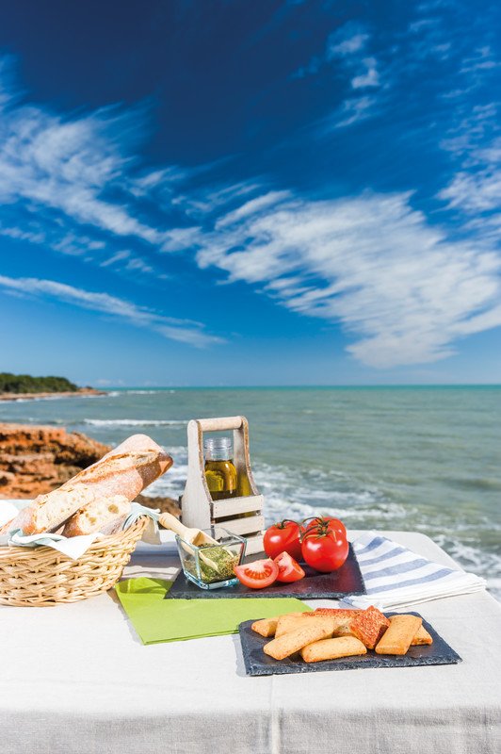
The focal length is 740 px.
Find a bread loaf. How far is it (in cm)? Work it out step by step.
Pixel: (97, 516)
Edge pixels: (62, 532), (129, 500)
Apparent span = sqrt((129 - 62)^2 + (532 - 500)^2) = 74 px
Physical span: about 10.2 cm
Distance = focal length * physical span / apparent span = 740 * 10.2 / 74 = 102.0 cm
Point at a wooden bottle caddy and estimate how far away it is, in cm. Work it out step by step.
Pixel: (231, 507)
Edge pixels: (206, 418), (248, 554)
Apparent span = sqrt((248 - 206)^2 + (554 - 418)^2) = 142 px
Physical span: about 22.8 cm
Distance = focal length * physical span / apparent span = 740 * 22.8 / 142 = 118.8 cm
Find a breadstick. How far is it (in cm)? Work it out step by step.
Pixel: (296, 641)
Edge pixels: (265, 652), (328, 628)
Apparent span = sqrt((328 - 265)^2 + (652 - 628)^2) = 67 px
Physical span: about 7.3 cm
Distance = focal length * physical span / apparent span = 740 * 7.3 / 67 = 80.6 cm
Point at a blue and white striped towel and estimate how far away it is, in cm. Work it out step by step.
Pixel: (405, 575)
Edge pixels: (360, 567), (484, 588)
Apparent span = sqrt((484 - 360)^2 + (588 - 567)^2) = 126 px
Physical span: about 17.3 cm
Distance = focal length * physical span / apparent span = 740 * 17.3 / 126 = 101.6 cm
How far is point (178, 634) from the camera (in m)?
0.867
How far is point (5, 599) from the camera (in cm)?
96.1
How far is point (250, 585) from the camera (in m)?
1.006
